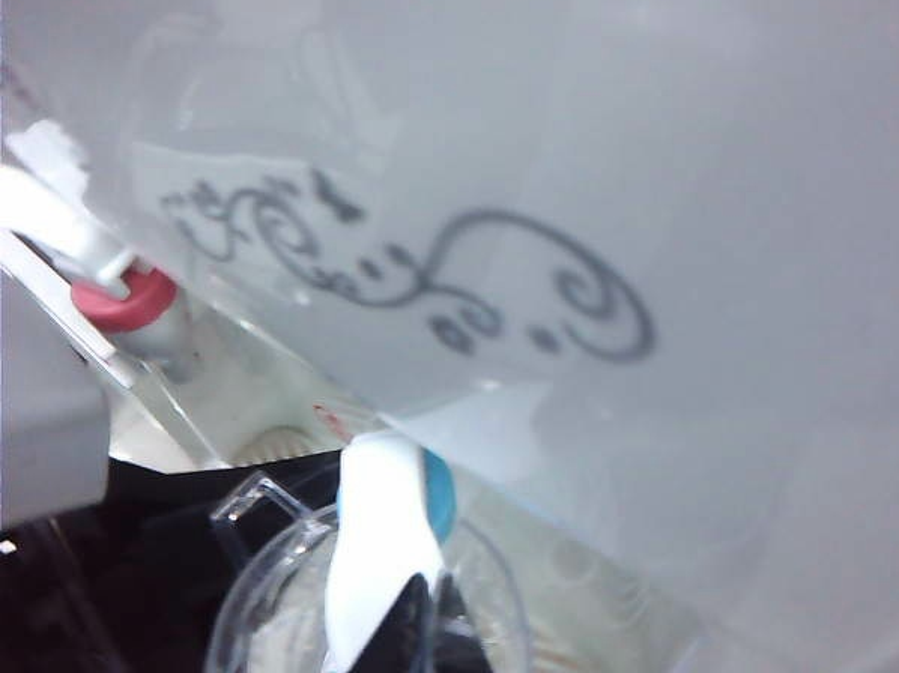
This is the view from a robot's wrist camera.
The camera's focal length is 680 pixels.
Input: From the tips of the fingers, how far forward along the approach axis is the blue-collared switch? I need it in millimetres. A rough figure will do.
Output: 17
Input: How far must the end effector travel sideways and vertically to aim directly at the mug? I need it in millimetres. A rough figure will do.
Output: 51 to the left; 95 down
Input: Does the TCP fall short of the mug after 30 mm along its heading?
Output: Yes.
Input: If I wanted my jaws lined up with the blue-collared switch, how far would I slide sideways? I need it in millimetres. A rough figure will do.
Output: 9 to the left
